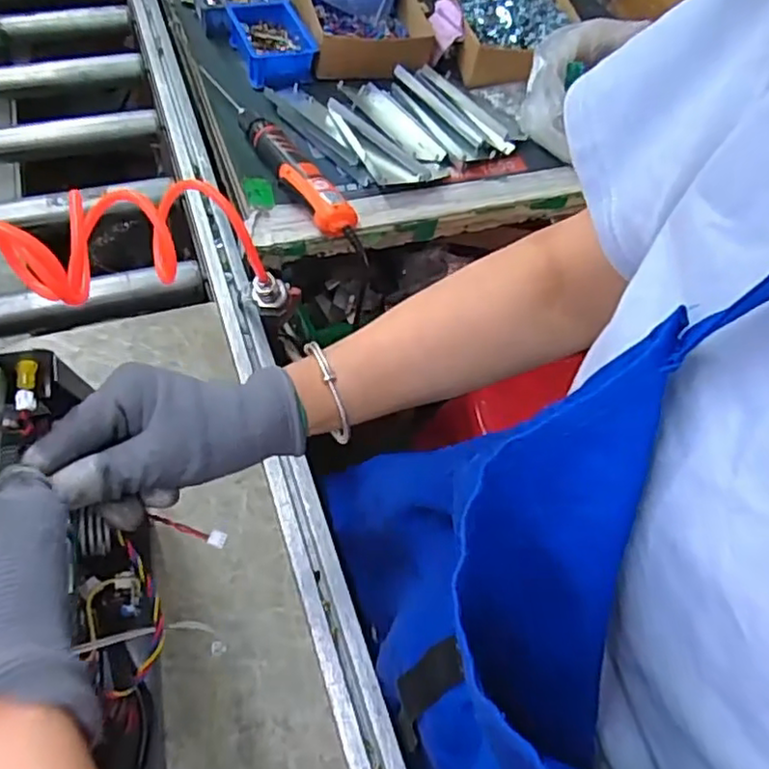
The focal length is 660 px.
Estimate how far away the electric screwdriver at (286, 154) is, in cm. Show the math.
Edges: (203, 74), (356, 239)
True size parallel to the image plane ≈ 28.6 cm
Apparent size = √((356 − 203)² + (239 − 74)²) = 225 px
Distance from the camera = focal length × true size / apparent size = 660 × 28.6 / 225 = 83.9 cm
